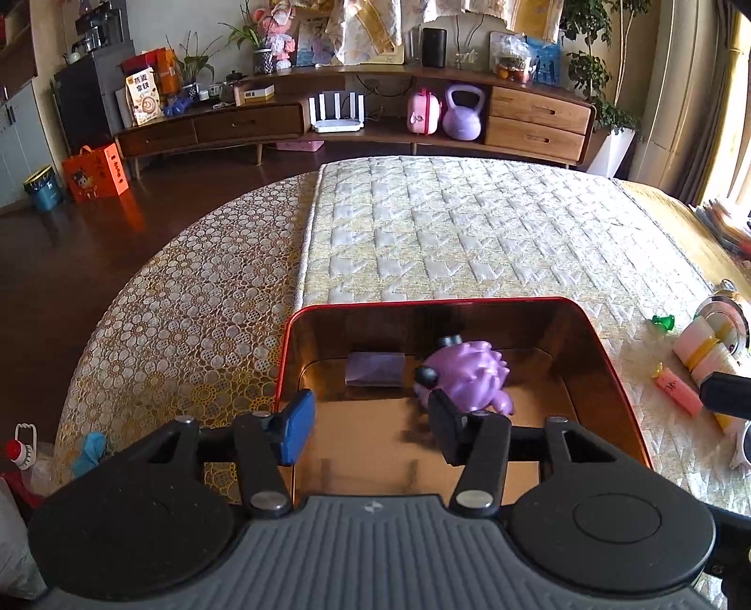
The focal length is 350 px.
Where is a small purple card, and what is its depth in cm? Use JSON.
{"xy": [374, 369], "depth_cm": 21.5}
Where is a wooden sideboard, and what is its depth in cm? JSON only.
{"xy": [535, 122], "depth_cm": 129.2}
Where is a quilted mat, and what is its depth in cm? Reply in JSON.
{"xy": [470, 225], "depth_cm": 36.5}
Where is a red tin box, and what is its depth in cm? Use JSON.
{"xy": [517, 301], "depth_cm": 19.7}
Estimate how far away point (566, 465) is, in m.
0.063
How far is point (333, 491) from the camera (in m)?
0.180
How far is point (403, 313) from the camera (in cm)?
20.2
